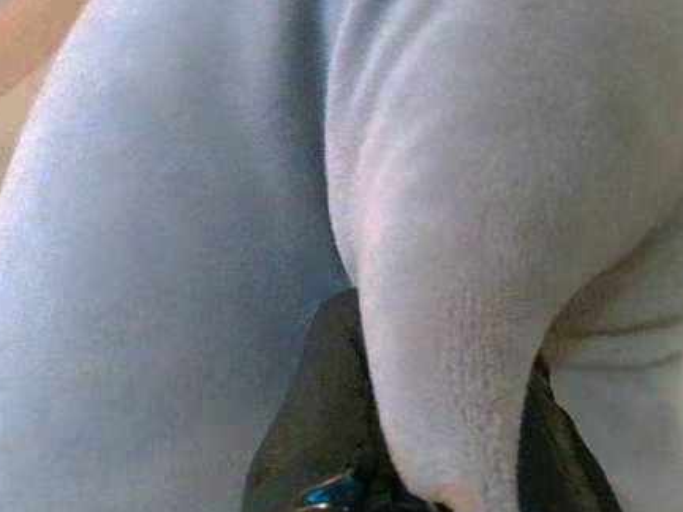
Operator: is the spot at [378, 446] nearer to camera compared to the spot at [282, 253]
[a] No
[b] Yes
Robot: b
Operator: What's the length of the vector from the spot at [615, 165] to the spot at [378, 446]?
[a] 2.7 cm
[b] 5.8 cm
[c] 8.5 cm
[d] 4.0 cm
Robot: d
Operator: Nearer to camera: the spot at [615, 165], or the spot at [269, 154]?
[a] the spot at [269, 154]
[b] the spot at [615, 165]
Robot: b
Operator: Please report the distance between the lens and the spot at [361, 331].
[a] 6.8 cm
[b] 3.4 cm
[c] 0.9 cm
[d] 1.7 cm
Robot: a
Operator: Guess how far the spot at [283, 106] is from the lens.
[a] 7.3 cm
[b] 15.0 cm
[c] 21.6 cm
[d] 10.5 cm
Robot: d
